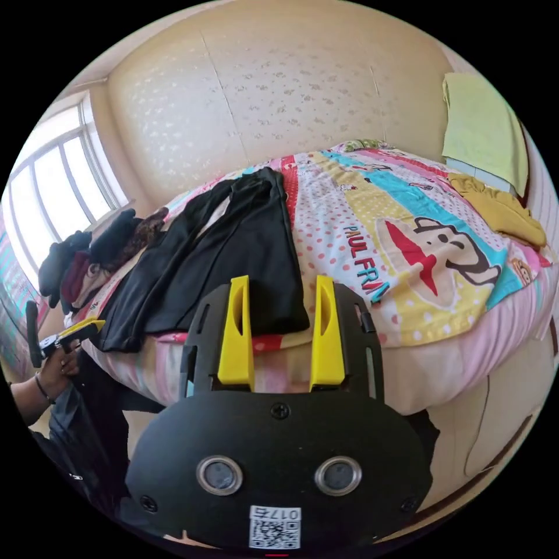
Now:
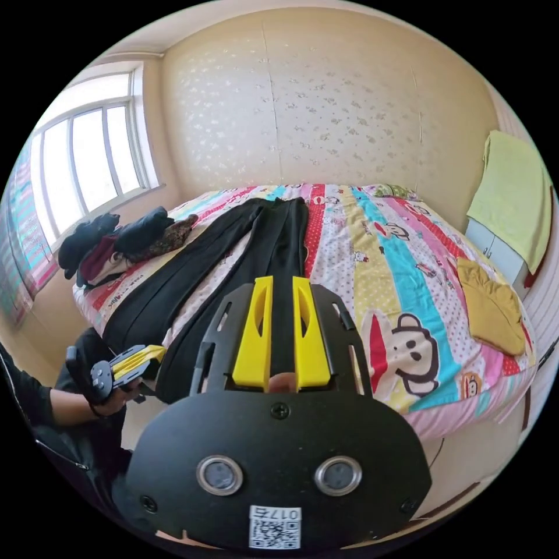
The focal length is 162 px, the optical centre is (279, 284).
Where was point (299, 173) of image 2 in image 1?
[264, 151]
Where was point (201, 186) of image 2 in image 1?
[170, 191]
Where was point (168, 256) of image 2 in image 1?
[142, 251]
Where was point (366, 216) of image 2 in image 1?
[342, 164]
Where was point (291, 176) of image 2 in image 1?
[257, 155]
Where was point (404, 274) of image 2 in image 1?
[400, 191]
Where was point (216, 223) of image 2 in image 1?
[187, 209]
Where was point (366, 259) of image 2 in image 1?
[354, 188]
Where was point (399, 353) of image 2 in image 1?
[436, 247]
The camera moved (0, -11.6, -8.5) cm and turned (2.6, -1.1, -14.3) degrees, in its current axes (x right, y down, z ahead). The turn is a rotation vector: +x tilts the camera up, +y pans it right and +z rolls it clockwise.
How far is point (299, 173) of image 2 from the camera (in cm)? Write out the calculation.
Same point in image 1: (264, 151)
Lens distortion: too large to triangulate
Depth by eye ≈ 144.2 cm
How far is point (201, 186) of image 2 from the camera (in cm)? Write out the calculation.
Same point in image 1: (170, 191)
Lens distortion: too large to triangulate
Depth by eye ≈ 175.3 cm
